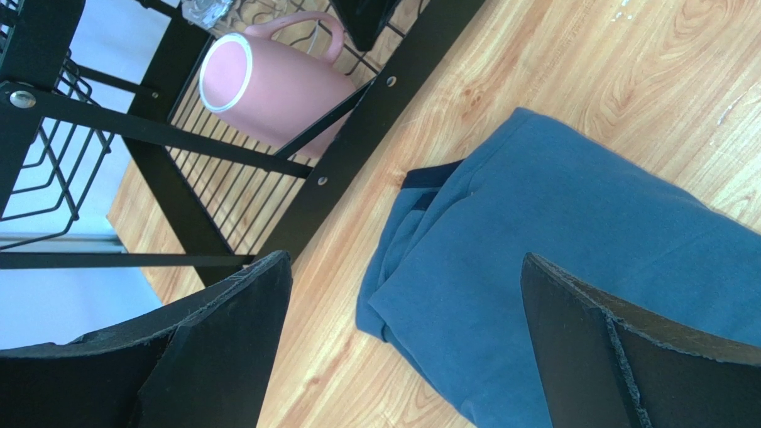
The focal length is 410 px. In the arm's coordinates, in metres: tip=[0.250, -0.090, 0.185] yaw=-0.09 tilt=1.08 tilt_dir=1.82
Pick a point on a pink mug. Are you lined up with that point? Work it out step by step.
Pink mug: at (269, 87)
Going straight down, the gripper lands at: (532, 263)
Gap right in the image ≈ -0.148 m
Gap up in the image ≈ 0.120 m
Image right, in the arm's axes = (cos(yaw), sin(yaw)) = (cos(-0.09), sin(-0.09)) = (0.996, -0.090)
Image up, in the arm's axes = (-sin(yaw), cos(yaw)) = (0.090, 0.996)
Move = gap right × image right + gap up × image up = -0.148 × (0.996, -0.090) + 0.120 × (0.090, 0.996) = (-0.137, 0.133) m
New position = tip + move = (0.250, -0.090) + (-0.137, 0.133) = (0.113, 0.043) m
Distance to move = √((-0.137)² + 0.133²) = 0.191 m
Lined up (within 0.02 m)? 0.191 ≥ 0.02, so no
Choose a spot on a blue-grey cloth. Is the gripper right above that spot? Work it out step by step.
Blue-grey cloth: at (543, 195)
Going straight down, the gripper lands at: (532, 263)
Gap right in the image ≈ 0.018 m
Gap up in the image ≈ 0.043 m
Image right, in the arm's axes = (cos(yaw), sin(yaw)) = (cos(-0.09), sin(-0.09)) = (0.996, -0.090)
Image up, in the arm's axes = (-sin(yaw), cos(yaw)) = (0.090, 0.996)
Move = gap right × image right + gap up × image up = 0.018 × (0.996, -0.090) + 0.043 × (0.090, 0.996) = (0.022, 0.041) m
New position = tip + move = (0.250, -0.090) + (0.022, 0.041) = (0.272, -0.049) m
Distance to move = √(0.022² + 0.041²) = 0.047 m
Lined up (within 0.02 m)? 0.047 ≥ 0.02, so no
